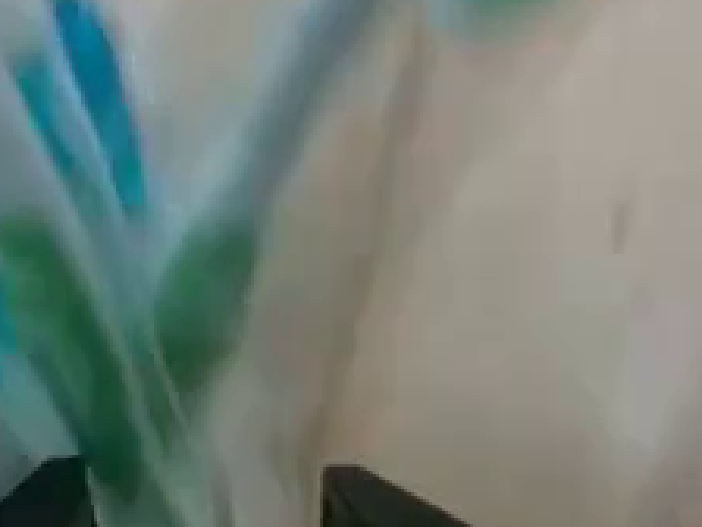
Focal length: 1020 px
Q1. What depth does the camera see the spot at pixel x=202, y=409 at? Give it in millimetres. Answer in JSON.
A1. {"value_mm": 186}

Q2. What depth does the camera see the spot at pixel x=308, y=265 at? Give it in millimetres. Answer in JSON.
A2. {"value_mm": 192}

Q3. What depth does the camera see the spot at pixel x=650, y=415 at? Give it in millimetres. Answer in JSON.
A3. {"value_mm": 185}

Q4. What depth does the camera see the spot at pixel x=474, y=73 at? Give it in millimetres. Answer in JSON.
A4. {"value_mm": 197}

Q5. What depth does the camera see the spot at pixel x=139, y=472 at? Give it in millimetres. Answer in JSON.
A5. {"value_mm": 183}

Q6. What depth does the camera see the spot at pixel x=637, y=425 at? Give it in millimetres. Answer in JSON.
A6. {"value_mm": 185}

